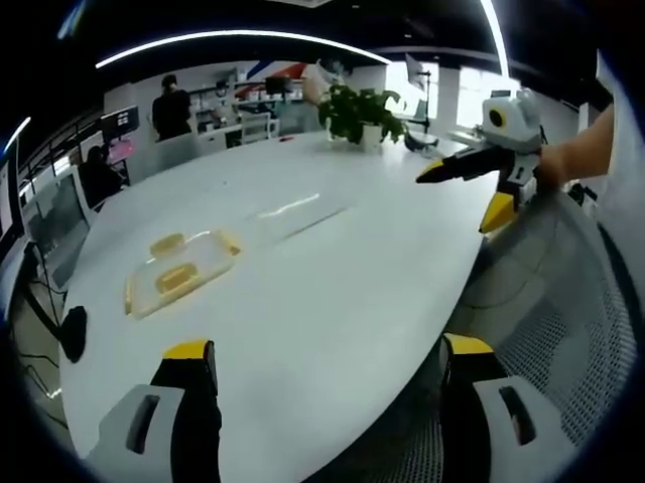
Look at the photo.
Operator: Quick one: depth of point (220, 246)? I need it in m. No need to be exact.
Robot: It's about 0.31 m away.
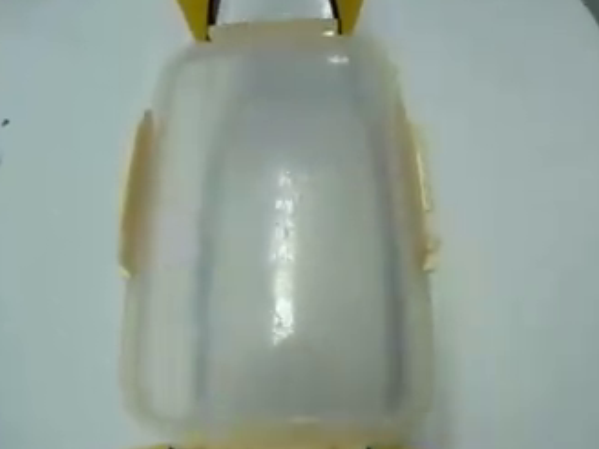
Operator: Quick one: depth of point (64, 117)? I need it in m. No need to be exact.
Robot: It's about 0.29 m away.
